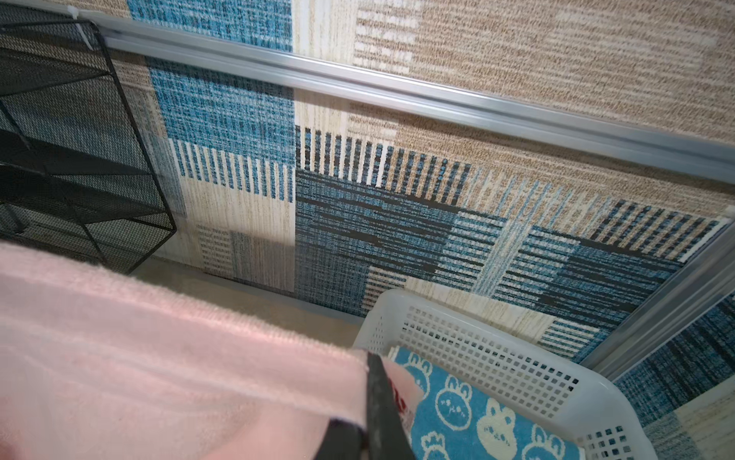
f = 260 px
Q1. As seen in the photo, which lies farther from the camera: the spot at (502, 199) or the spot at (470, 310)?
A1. The spot at (470, 310).

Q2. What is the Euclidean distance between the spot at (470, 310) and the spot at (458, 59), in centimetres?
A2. Roughly 37.5 centimetres.

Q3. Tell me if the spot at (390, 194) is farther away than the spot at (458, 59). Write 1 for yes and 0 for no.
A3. 1

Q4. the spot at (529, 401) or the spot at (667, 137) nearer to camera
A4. The spot at (667, 137).

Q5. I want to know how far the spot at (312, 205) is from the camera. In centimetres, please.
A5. Roughly 42.6 centimetres.

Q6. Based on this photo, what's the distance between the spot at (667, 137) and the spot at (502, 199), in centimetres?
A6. Roughly 15.7 centimetres.

